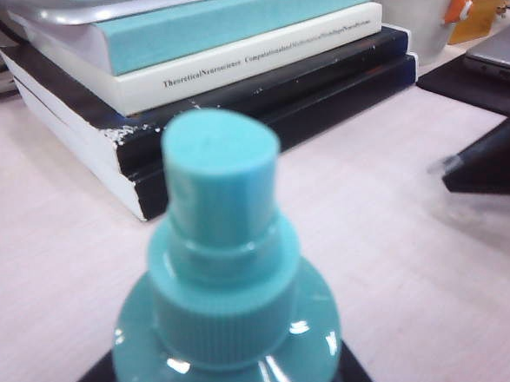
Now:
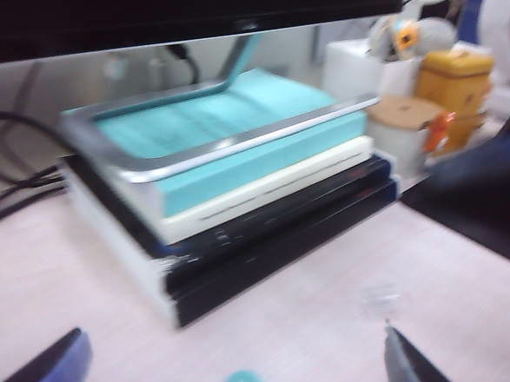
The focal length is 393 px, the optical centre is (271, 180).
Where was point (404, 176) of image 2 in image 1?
[421, 63]
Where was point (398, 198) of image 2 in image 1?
[416, 81]
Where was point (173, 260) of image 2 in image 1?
[128, 130]
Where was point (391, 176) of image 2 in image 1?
[408, 53]
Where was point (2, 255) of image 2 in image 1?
out of view
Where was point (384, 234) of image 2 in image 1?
[402, 118]
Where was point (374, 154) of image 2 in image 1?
[385, 27]
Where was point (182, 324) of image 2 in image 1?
[148, 214]
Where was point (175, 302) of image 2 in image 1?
[136, 183]
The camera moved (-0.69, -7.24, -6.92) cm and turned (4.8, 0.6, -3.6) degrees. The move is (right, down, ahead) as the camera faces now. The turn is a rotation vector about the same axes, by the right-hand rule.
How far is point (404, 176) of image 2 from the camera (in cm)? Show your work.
Match in image 1: (421, 63)
Lens distortion: small
Without the rotation = (421, 63) rotated by (-4.8, -0.6, 3.6) degrees = (419, 108)
Disparity in y = 108 - 176 = -68 px
Pixels from centre = 108 - 180 = -72 px
Depth = (focal length · move down - pixels from centre · move ahead) / disparity = (393 · (-7.24) - (-72) · (-6.92)) / (-68) = (-2845.32 - 498.24) / (-68) = -3343.56 / (-68) = 49.2 cm
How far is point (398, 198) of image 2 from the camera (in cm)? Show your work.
Match in image 1: (416, 81)
Lens distortion: small
Without the rotation = (416, 81) rotated by (-4.8, -0.6, 3.6) degrees = (414, 125)
Disparity in y = 125 - 198 = -73 px
Pixels from centre = 125 - 180 = -55 px
Depth = (focal length · move down - pixels from centre · move ahead) / disparity = (393 · (-7.24) - (-55) · (-6.92)) / (-73) = (-2845.32 - 380.6) / (-73) = -3225.92 / (-73) = 44.2 cm
